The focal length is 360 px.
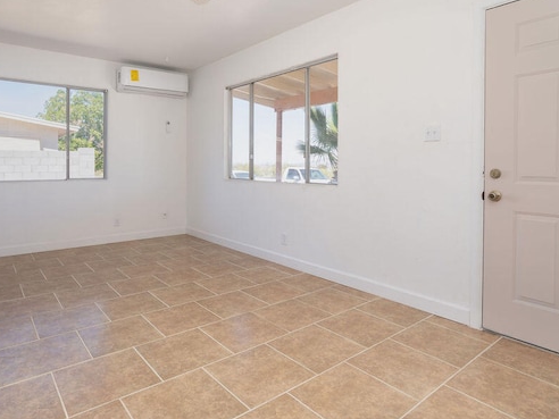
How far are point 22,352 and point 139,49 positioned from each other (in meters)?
3.83

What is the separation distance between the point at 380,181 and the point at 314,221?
904 mm

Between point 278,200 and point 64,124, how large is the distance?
318 centimetres

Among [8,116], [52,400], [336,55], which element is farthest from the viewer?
[8,116]

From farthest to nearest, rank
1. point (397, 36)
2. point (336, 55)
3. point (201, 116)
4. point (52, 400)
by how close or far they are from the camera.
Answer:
point (201, 116), point (336, 55), point (397, 36), point (52, 400)

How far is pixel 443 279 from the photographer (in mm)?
2838

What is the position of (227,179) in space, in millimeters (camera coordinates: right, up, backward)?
(-752, 429, -5113)

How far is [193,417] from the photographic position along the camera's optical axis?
1.63 metres

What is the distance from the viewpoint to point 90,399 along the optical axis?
5.64ft

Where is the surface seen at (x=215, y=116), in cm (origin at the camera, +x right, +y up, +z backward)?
(-97, 139, -527)

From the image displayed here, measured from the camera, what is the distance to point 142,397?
175cm

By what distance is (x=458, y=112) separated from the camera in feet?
8.76

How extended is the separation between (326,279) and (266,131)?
2.05 meters

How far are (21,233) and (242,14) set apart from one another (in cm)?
388

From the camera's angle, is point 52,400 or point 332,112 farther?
point 332,112

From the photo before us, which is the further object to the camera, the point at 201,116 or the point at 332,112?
the point at 201,116

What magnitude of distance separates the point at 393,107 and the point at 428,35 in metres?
0.58

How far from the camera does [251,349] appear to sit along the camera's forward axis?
2.28 meters

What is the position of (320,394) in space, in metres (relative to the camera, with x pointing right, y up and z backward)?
(0.20, -0.93, -1.84)

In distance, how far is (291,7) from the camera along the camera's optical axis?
3.38m

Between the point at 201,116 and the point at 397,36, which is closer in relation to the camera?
the point at 397,36

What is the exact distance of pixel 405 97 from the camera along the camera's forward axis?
2989 mm

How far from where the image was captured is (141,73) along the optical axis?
5043mm
